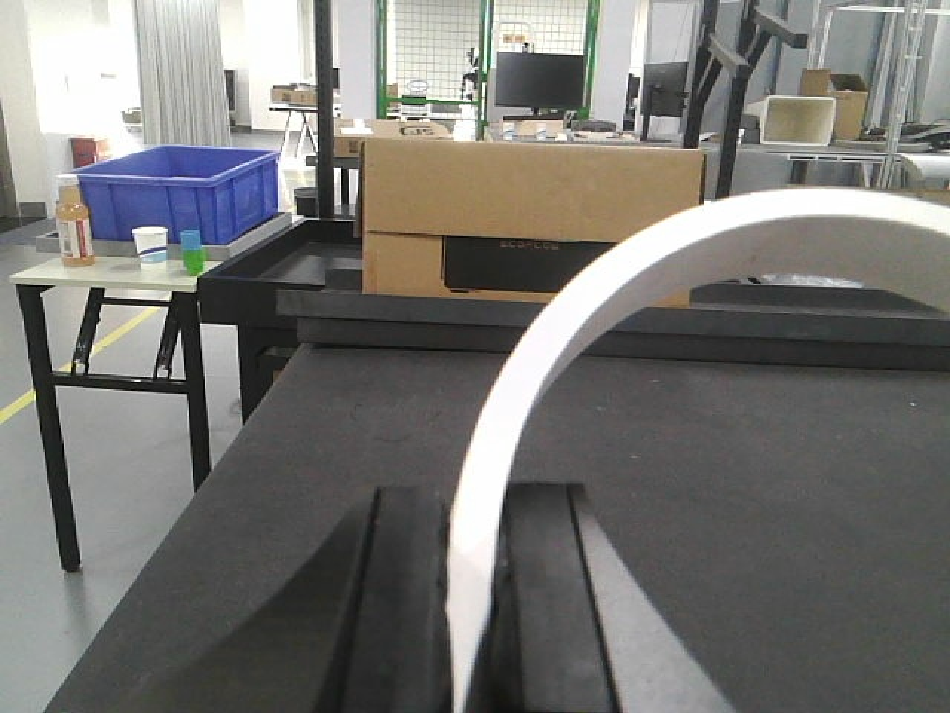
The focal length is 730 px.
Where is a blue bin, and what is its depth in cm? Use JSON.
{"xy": [178, 190], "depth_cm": 171.6}
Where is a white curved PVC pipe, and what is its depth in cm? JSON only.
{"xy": [624, 290], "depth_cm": 12.3}
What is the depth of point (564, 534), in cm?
8.8
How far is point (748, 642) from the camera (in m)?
0.52
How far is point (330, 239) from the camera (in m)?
2.10
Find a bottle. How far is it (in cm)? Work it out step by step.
Position in the image: (76, 222)
Edges: (65, 174), (79, 265)
Size in pixels = √((79 - 65)² + (265 - 174)²) = 92 px
Physical size ≈ 20.1 cm
Depth = focal length × physical size / size in pixels = 730 × 20.1 / 92 = 159.5 cm
